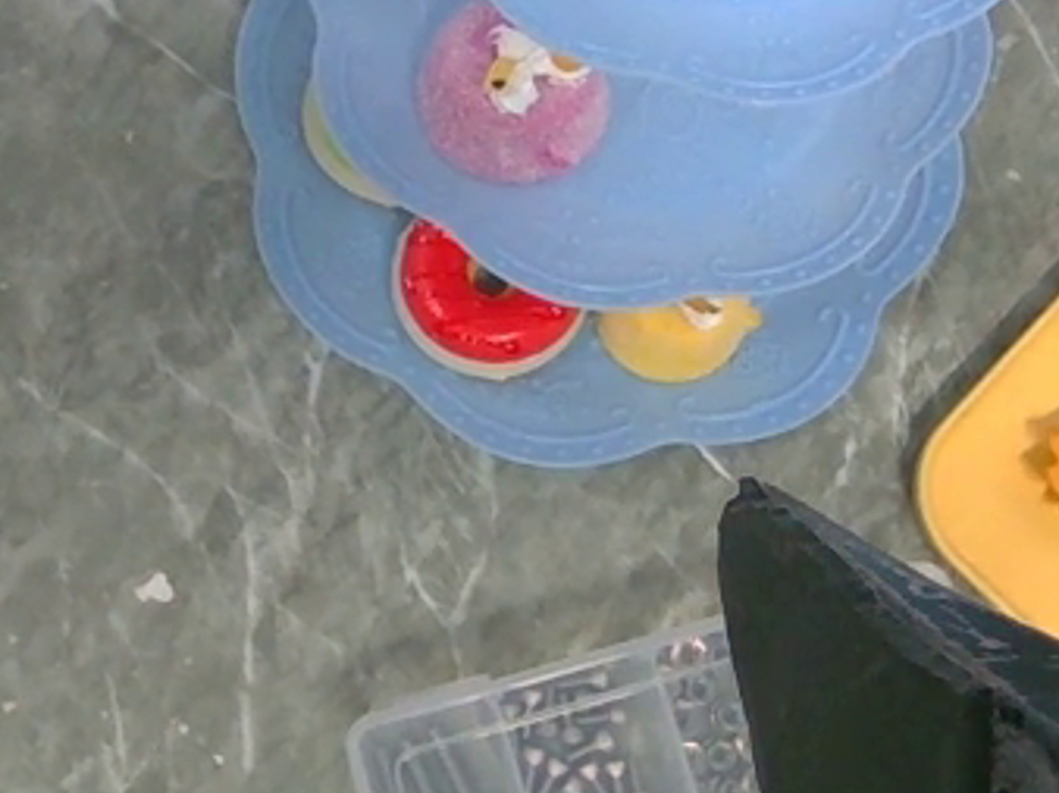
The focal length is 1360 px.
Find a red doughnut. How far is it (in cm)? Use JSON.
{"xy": [480, 324], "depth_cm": 46.5}
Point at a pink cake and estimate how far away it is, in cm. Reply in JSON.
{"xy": [515, 105], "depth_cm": 36.9}
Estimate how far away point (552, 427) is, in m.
0.477
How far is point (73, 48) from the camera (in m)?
0.518
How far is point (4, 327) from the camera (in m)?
0.494
